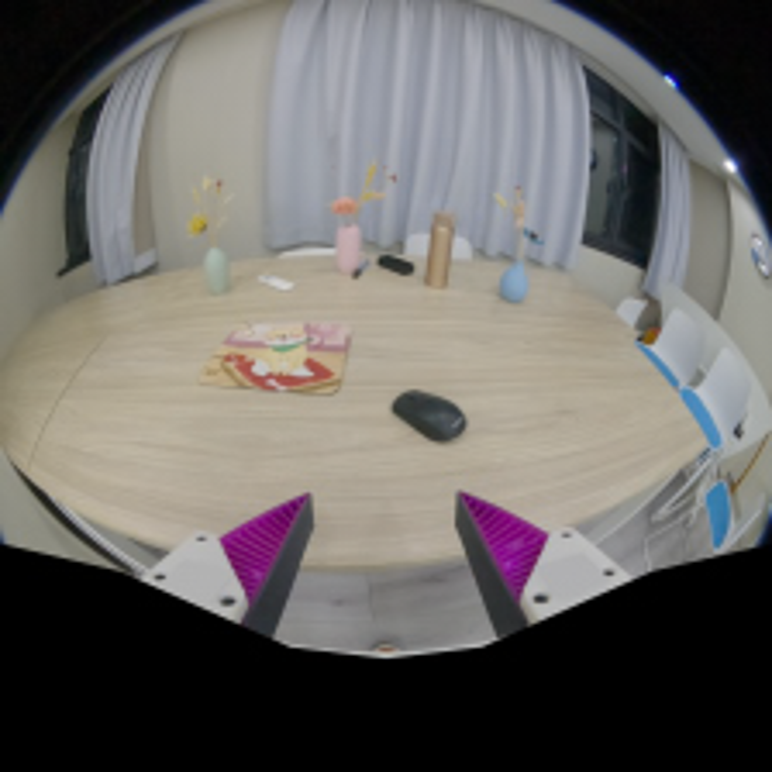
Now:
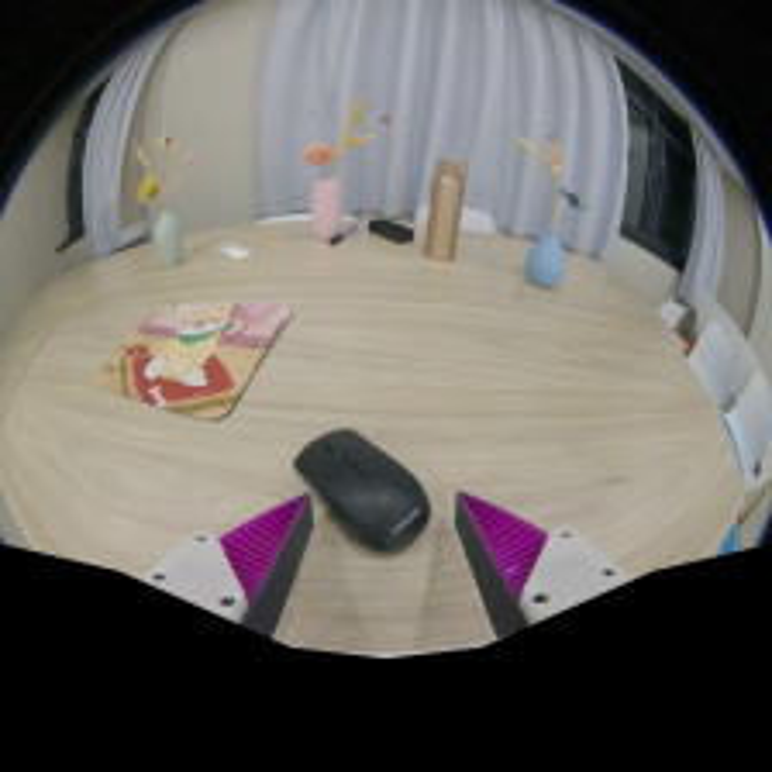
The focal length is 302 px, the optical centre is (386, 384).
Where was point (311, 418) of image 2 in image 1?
[390, 388]
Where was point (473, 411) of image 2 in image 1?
[476, 380]
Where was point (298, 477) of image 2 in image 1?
[393, 416]
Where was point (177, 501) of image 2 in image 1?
[321, 439]
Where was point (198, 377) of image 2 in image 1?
[304, 371]
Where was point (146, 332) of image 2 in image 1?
[234, 345]
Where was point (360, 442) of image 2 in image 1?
[424, 394]
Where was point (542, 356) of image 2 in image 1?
[513, 349]
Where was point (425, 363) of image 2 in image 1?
[444, 357]
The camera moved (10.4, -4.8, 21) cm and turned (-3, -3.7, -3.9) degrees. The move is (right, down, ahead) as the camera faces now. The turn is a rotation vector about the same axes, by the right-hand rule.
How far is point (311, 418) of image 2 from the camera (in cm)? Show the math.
Same point in image 1: (390, 388)
Lens distortion: small
Without the rotation = (390, 388) rotated by (3, 3.7, 3.9) degrees = (410, 373)
Parallax in x = 410 - 311 = 99 px
Pixels from centre = 410 - 386 = 24 px
Depth = (focal length * move right - pixels from centre * move ahead) / parallax = (302 * 10.4 - 24 * 21) / 99 = (3140.8 - 504) / 99 = 2636.8 / 99 = 26.6 cm
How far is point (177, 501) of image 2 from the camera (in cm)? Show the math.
Same point in image 1: (321, 439)
Lens distortion: too large to triangulate
Depth ≈ 18.4 cm
